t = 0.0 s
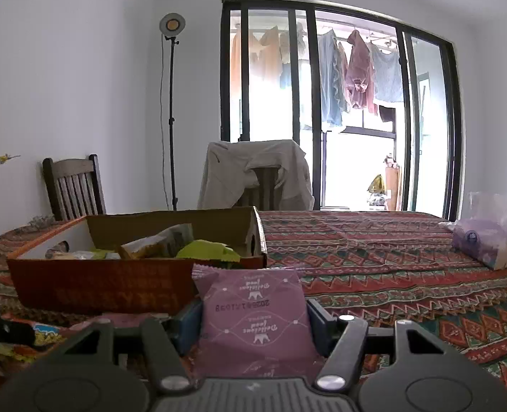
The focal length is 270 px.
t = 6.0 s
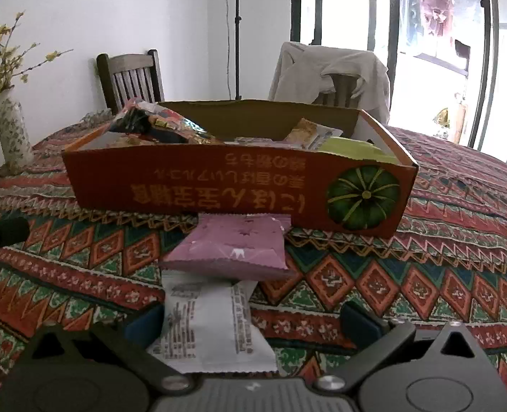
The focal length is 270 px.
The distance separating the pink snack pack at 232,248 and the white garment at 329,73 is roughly 1143 mm.
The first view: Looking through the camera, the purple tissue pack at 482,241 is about 348 mm away.
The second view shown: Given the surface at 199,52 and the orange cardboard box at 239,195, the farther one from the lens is the surface at 199,52.
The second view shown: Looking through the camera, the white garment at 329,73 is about 1041 mm away.
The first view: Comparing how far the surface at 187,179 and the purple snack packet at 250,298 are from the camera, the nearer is the purple snack packet at 250,298.
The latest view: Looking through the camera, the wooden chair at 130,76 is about 915 mm away.
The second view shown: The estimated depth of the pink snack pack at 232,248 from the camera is 141 mm.
